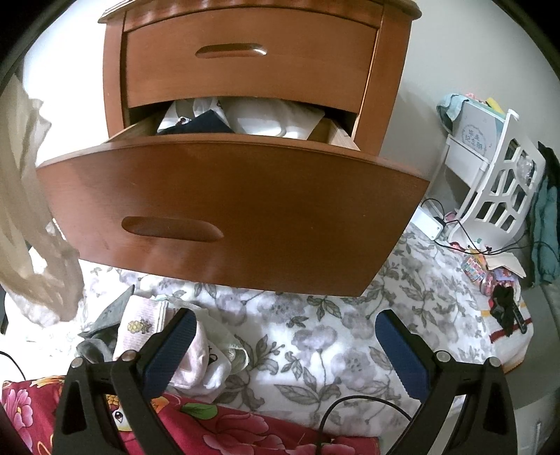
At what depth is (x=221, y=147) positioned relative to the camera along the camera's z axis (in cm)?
11.2

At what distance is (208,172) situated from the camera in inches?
4.87

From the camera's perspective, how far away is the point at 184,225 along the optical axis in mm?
158

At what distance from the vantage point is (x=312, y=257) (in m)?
0.175

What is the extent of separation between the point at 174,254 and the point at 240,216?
8.1cm

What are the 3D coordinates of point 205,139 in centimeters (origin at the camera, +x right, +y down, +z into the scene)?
(-4.6, -6.3, 11.0)

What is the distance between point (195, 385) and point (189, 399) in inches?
1.29

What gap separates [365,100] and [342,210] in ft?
0.707

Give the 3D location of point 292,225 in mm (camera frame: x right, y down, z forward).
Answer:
(7, -15, 153)

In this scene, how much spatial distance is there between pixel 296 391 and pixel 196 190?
0.267 m

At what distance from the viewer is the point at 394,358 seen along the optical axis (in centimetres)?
8.1

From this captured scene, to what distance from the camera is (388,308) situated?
0.347 meters

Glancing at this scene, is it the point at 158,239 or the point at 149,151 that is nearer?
the point at 149,151

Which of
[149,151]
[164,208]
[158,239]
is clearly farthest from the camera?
[158,239]

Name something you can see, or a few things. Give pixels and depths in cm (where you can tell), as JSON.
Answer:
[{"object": "red floral blanket", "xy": [210, 427]}, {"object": "floral bedding", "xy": [314, 335], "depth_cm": 30.3}, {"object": "white rack", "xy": [501, 189]}]

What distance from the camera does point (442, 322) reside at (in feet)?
1.077

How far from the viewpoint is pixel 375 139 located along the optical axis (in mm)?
274

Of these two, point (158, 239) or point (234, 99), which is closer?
point (158, 239)
